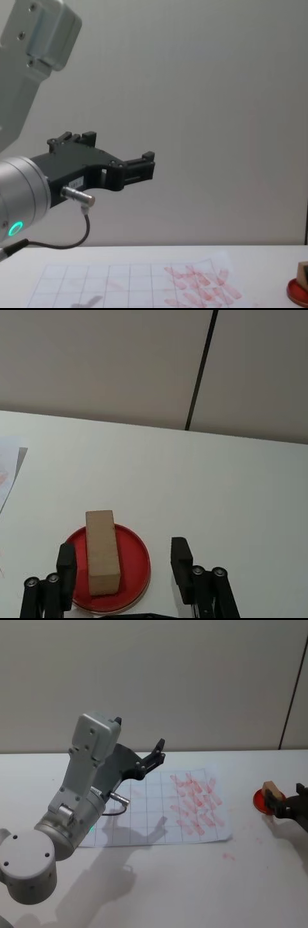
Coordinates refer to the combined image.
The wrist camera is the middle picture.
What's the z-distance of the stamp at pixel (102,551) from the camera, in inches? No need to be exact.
Roughly 8 inches.
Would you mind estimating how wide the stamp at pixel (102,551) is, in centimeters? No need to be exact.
My estimate is 2 centimeters.
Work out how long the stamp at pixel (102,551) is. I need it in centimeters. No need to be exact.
I'd put the stamp at pixel (102,551) at 6 centimeters.
